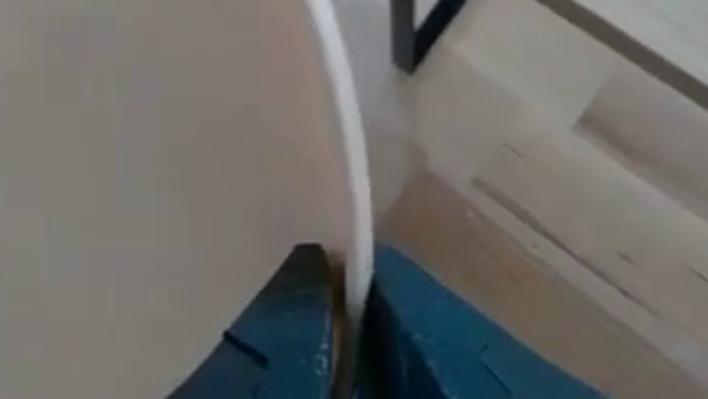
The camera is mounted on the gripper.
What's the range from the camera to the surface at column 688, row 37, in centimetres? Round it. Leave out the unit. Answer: 20
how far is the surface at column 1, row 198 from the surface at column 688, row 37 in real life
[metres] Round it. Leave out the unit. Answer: 0.17
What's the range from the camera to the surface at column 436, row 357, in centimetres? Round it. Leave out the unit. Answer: 7
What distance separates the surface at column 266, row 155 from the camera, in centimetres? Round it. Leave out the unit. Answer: 11
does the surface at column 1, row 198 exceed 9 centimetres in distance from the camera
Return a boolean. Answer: true
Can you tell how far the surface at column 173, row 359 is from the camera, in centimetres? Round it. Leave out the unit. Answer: 13
